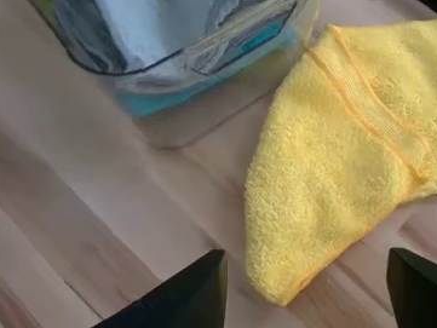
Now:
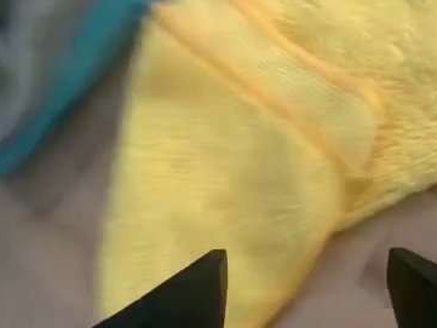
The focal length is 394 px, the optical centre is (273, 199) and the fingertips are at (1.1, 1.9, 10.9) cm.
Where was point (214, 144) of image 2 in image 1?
[333, 140]
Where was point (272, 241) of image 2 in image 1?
[371, 199]
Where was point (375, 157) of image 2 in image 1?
[422, 172]
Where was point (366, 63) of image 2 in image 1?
[419, 125]
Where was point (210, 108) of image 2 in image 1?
[333, 119]
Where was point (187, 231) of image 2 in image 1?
[312, 184]
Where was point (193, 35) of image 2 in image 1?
[332, 74]
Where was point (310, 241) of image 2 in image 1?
[392, 203]
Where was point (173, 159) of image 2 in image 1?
[307, 141]
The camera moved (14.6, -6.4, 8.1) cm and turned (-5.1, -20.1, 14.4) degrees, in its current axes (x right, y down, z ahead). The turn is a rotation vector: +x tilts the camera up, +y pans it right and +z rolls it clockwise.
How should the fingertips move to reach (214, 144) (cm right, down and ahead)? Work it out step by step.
Match in image 1: (333, 140)
Lens distortion: small
Without the rotation = (333, 140) rotated by (5.1, 20.1, -14.4) degrees = (466, 60)
Disparity in x = 466 − 214 = 252 px
Pixels from centre = 466 − 273 = 193 px
Depth = (focal length × move right − pixels from centre × move ahead) ÷ disparity = (394 × 14.6 − 193 × 8.1) ÷ 252 = (5752.4 − 1563.3) ÷ 252 = 4189.1 ÷ 252 = 16.6 cm
Right of the camera = (x − centre x) × depth ÷ focal length = (214 − 273) × 16.6 ÷ 394 = -2.5 cm
Down from the camera = (y − centre y) × depth ÷ focal length = (144 − 199) × 16.6 ÷ 394 = -2.3 cm
From the fingertips = (right, down, depth) − fingertips = (-2.5, -2.3, 16.6) − (1.1, 1.9, 10.9) = (-3.6, -4.2, 5.7) cm
Would the fingertips close on that exact spot? no
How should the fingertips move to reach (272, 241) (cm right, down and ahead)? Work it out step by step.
Match in image 1: (371, 199)
Lens distortion: small
Without the rotation = (371, 199) rotated by (5.1, 20.1, -14.4) degrees = (531, 113)
Disparity in x = 531 − 272 = 259 px
Pixels from centre = 531 − 273 = 258 px
Depth = (focal length × move right − pixels from centre × move ahead) ÷ disparity = (394 × 14.6 − 258 × 8.1) ÷ 259 = (5752.4 − 2089.8) ÷ 259 = 3662.6 ÷ 259 = 14.1 cm
Right of the camera = (x − centre x) × depth ÷ focal length = (272 − 273) × 14.1 ÷ 394 = 0.0 cm
Down from the camera = (y − centre y) × depth ÷ focal length = (241 − 199) × 14.1 ÷ 394 = 1.5 cm
From the fingertips = (right, down, depth) − fingertips = (0.0, 1.5, 14.1) − (1.1, 1.9, 10.9) = (-1.1, -0.4, 3.2) cm
Would the fingertips close on that exact spot? no
